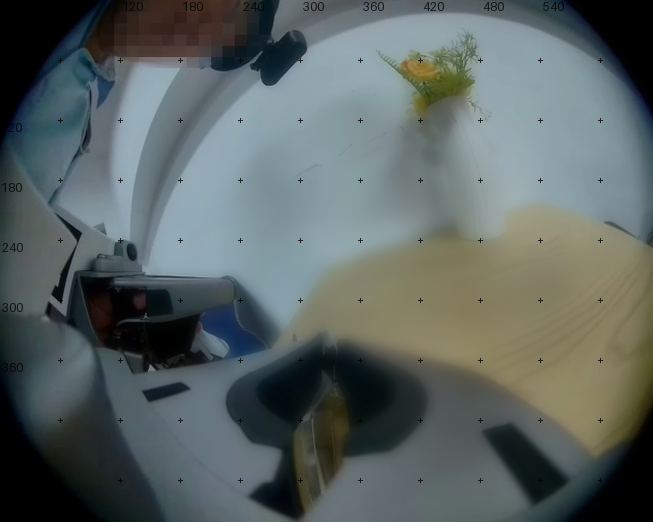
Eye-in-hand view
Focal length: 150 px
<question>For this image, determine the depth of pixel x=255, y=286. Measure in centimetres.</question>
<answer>61.2</answer>
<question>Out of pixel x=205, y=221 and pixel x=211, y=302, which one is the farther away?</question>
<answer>pixel x=205, y=221</answer>
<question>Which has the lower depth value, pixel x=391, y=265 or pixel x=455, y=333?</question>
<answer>pixel x=455, y=333</answer>
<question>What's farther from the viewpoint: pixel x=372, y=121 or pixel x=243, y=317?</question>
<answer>pixel x=243, y=317</answer>
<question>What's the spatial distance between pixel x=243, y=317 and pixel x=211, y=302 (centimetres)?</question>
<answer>55.2</answer>
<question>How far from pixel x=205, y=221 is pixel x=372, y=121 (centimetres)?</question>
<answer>71.7</answer>
